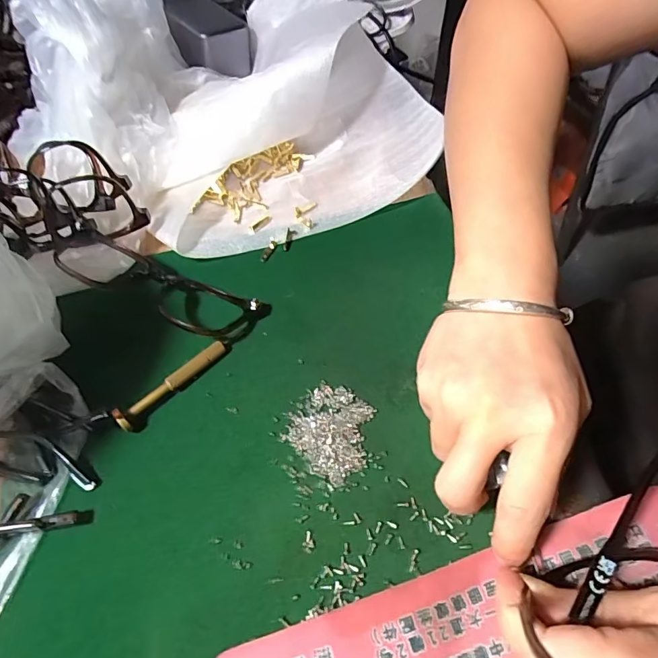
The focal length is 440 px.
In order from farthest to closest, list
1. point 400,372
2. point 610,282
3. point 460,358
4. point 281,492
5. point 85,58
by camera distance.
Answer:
1. point 610,282
2. point 85,58
3. point 400,372
4. point 281,492
5. point 460,358

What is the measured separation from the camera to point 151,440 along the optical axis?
0.259 metres

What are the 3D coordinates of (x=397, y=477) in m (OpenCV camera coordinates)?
(0.036, 0.079, 0.237)

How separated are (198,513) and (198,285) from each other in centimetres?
15.0

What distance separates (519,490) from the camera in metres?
0.177

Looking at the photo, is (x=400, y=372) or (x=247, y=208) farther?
(x=247, y=208)

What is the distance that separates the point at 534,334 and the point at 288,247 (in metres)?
0.191

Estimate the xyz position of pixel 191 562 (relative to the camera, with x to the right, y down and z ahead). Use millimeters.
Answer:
(-69, 117, 222)

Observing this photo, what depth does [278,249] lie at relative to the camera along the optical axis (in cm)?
33.1

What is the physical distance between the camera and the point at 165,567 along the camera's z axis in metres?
0.222

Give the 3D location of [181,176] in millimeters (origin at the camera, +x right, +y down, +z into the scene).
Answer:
(-118, -122, 356)

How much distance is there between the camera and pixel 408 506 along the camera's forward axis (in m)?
0.229

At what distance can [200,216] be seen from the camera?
0.356 meters

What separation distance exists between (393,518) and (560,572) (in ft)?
0.255

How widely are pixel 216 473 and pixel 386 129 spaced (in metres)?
0.298

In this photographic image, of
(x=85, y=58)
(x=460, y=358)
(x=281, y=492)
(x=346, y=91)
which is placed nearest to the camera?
(x=460, y=358)

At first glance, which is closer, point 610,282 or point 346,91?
point 346,91

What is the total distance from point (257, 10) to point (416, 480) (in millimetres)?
454

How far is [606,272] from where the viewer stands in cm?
132.3

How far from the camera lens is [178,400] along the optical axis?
27.1 cm

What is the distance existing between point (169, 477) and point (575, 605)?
20.0 centimetres

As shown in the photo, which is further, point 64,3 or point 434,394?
point 64,3

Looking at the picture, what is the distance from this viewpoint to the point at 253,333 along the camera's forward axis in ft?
0.959
